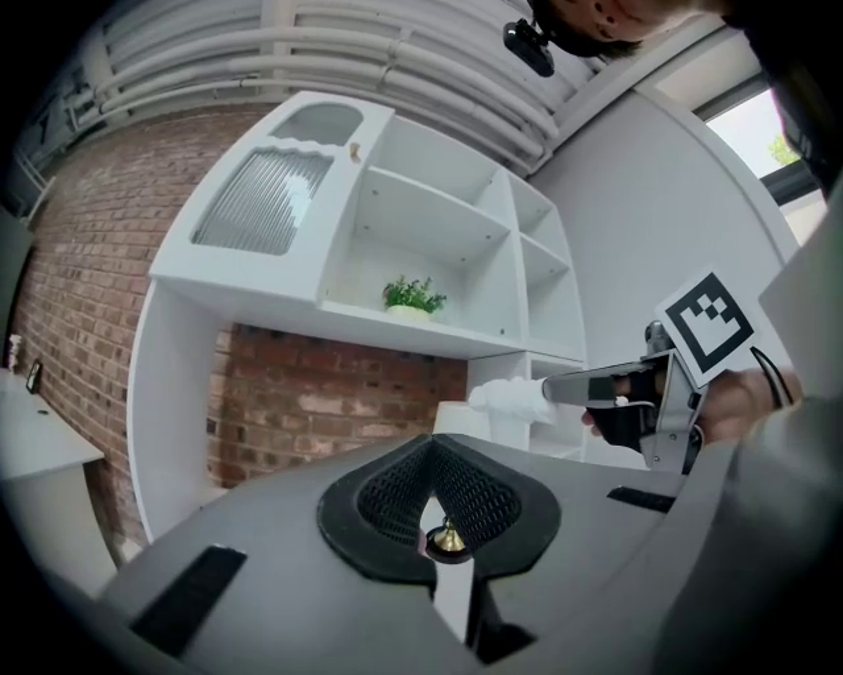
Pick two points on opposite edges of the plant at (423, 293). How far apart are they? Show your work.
Real span ≈ 16.3 cm
Edges: (385, 288), (445, 297)
Span in pixels = √((445 - 385)² + (297 - 288)²) = 61 px
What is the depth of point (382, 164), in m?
0.566
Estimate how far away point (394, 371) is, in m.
0.588
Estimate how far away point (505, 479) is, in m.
0.062
